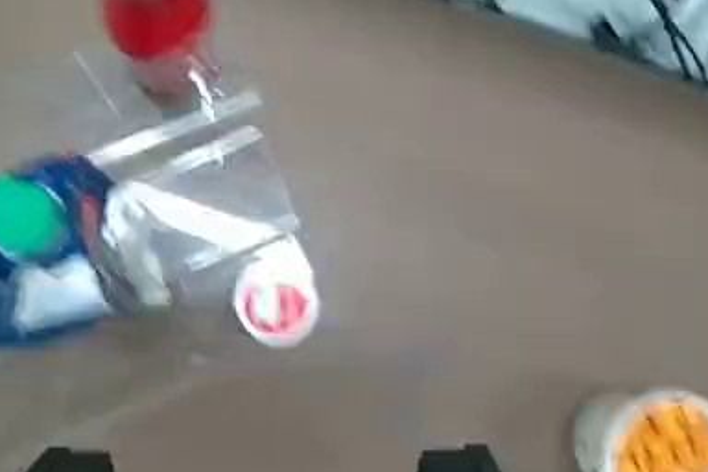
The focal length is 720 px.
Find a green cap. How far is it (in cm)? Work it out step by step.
Location: (24, 224)
Edges: (13, 177), (31, 256)
Apparent size = sqrt((31 - 13)^2 + (256 - 177)^2) = 81 px
True size ≈ 3.6 cm
Distance from the camera = focal length * true size / apparent size = 720 * 3.6 / 81 = 32.0 cm
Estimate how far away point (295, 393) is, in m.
0.599
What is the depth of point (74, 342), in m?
0.577
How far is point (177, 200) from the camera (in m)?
0.591
